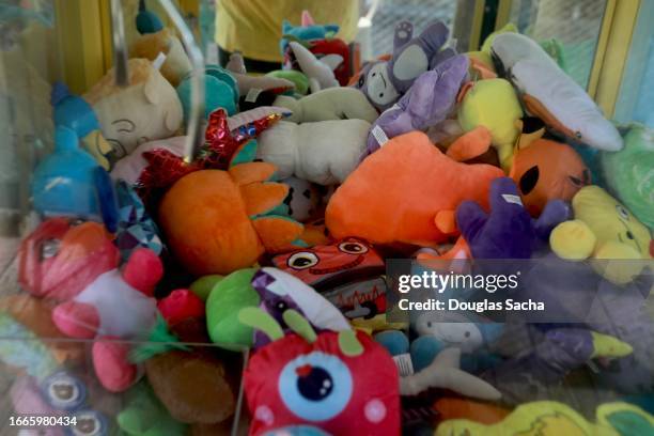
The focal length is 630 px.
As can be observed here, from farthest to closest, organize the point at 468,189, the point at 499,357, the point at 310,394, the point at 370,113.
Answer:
1. the point at 370,113
2. the point at 468,189
3. the point at 499,357
4. the point at 310,394

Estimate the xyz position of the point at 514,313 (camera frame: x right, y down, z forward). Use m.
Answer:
(0.24, 0.12, 0.79)

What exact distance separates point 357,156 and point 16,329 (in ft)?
1.81

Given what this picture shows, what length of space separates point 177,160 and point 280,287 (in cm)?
31

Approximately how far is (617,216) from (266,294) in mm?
491

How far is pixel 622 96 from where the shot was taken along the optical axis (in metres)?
1.22

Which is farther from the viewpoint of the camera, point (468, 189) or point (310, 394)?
point (468, 189)

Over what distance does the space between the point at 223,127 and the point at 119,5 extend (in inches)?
11.5

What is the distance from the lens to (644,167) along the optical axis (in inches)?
34.6

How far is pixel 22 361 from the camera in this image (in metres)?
0.67

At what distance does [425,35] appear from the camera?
1.11 m

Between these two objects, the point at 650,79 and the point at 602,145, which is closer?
the point at 602,145

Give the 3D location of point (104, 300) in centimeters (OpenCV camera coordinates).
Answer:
(-26, 10, 73)

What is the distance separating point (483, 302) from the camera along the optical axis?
799 mm

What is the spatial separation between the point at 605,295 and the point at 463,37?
3.79ft

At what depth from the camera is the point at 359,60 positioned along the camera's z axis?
1.67m

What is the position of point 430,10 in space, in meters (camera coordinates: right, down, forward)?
(0.31, -0.62, 1.88)

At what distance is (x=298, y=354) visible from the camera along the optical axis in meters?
0.64

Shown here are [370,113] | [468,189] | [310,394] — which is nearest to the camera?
[310,394]

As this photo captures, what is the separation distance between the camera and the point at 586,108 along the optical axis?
953 millimetres

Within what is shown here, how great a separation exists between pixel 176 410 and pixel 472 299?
1.27ft

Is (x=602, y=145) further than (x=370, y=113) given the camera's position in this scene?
No

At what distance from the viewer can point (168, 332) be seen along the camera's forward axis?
73 centimetres
